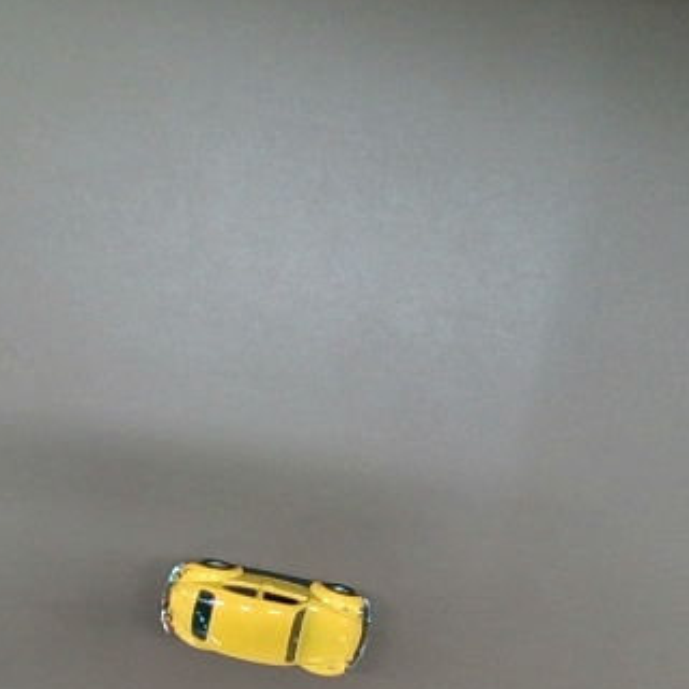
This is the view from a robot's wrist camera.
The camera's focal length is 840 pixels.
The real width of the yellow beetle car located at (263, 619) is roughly 1.8 inches.
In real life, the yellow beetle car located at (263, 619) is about 4.2 inches long.
